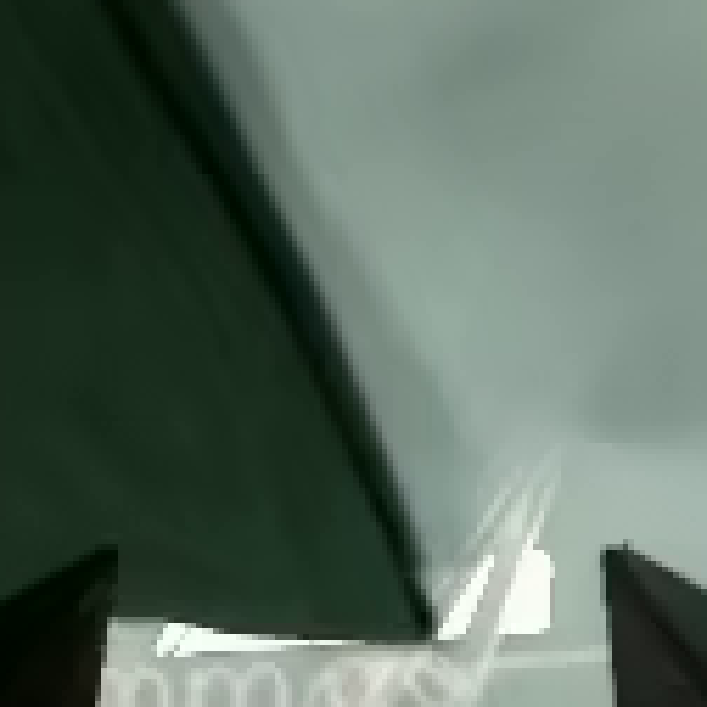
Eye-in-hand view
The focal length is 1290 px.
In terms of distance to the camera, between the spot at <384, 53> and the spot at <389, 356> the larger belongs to the spot at <389, 356>.
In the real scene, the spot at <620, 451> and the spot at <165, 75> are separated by 0.090 m, point to point.
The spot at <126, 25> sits 0.194 m from the camera.
